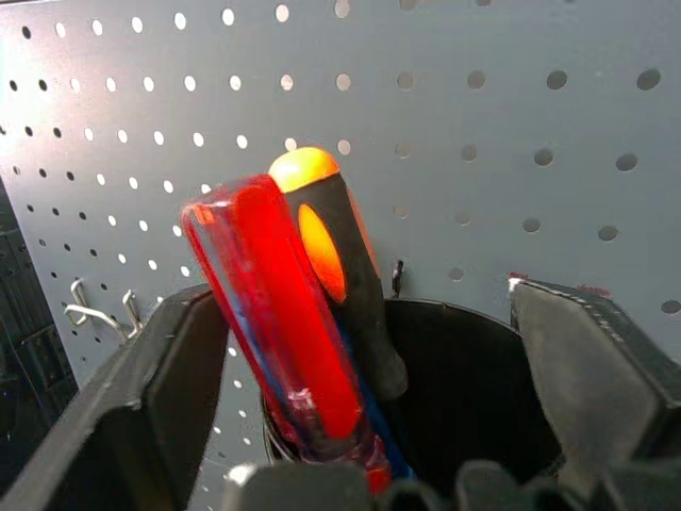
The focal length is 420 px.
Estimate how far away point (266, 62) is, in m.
0.183
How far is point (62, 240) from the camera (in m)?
0.286
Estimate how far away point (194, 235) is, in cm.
8.2
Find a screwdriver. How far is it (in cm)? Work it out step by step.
Pixel: (325, 212)
Edge pixels: (295, 150), (405, 391)
Apparent size = sqrt((405 - 295)^2 + (391 - 150)^2) = 265 px
Real size: about 8.1 cm
Distance = focal length * real size / apparent size = 420 * 8.1 / 265 = 12.8 cm
